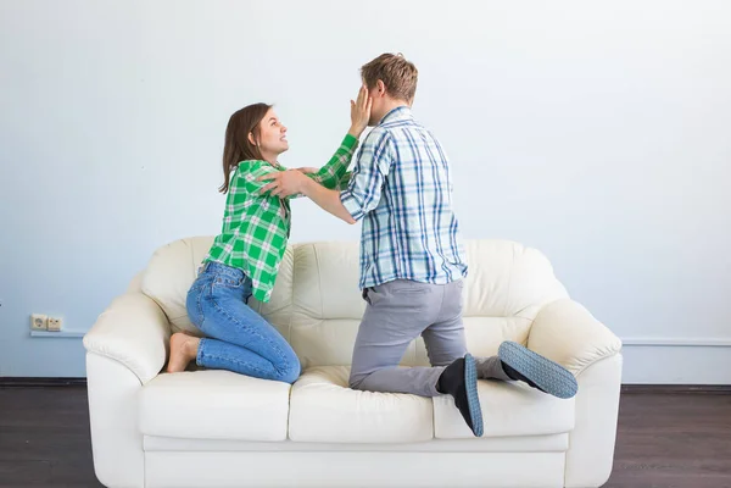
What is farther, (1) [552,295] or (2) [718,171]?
(2) [718,171]

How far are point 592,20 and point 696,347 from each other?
163 cm

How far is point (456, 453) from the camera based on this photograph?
8.69 feet

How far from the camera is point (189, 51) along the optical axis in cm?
381

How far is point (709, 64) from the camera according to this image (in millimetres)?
3869

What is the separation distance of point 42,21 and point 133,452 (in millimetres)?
2134

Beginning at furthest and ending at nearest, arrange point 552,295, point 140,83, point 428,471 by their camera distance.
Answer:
point 140,83
point 552,295
point 428,471

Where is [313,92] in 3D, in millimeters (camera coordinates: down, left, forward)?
(-700, 239, 3865)

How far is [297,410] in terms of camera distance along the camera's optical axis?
2570 mm

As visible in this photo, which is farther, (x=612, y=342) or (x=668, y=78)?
(x=668, y=78)

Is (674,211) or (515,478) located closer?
(515,478)

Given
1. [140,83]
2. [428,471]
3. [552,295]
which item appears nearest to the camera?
[428,471]

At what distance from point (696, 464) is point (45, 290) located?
114 inches

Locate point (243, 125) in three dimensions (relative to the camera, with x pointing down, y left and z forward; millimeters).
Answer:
(-414, 426, 2918)

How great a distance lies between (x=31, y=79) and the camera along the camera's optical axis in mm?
3803

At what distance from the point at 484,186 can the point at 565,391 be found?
1.67m

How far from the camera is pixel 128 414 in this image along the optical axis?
2623 mm

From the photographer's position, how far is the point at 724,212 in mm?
3967

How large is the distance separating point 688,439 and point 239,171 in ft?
6.76

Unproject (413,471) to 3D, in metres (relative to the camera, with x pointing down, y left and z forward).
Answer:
(0.72, -0.15, 2.65)

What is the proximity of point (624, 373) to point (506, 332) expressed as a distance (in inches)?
47.4

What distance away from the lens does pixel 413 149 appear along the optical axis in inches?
98.1

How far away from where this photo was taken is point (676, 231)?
13.1ft
